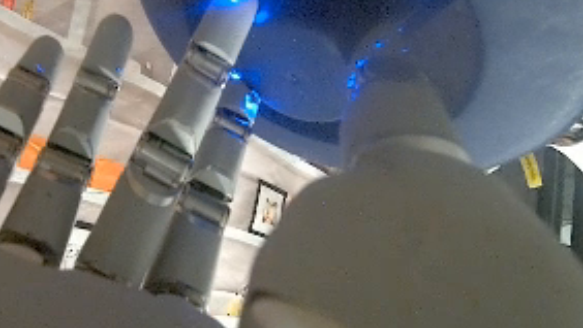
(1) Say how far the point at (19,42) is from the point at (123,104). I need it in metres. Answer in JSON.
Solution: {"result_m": 0.155}
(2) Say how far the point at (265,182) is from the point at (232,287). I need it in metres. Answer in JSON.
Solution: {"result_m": 0.186}
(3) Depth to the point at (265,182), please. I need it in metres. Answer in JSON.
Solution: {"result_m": 0.863}
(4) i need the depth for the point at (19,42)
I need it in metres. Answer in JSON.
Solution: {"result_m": 0.467}
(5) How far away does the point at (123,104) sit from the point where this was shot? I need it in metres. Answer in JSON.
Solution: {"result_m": 0.584}
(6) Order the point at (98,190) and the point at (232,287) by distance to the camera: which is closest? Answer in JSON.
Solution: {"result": "point at (98,190)"}
